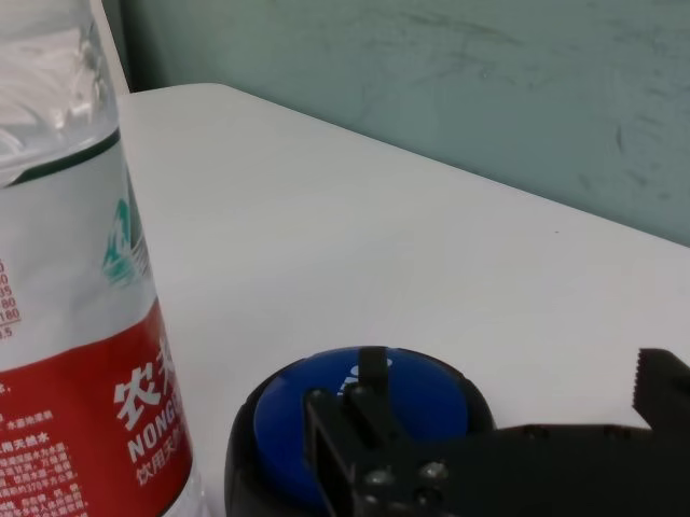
Tell me how far into the scene the spot at pixel (565, 434) sits, measured from the camera. Use inches. Round it. Leave out the unit.
5

What is the true 3D distance from the spot at pixel (483, 296) to the spot at pixel (2, 396)? Use inches. Round it. Leave out the unit.
8

Need depth of the spot at pixel (644, 446) from the camera. Use inches. Round it. Leave out the unit.
5

I need to know: is the spot at pixel (323, 83) over 53 in from the camera? (yes/no)
no

How far back from the lens is the spot at pixel (483, 296)? Use inches. Round it. Leave out the unit.
11

The spot at pixel (323, 83) to the spot at pixel (521, 346), how far? Use inches. Round it. Leave out the unit.
17

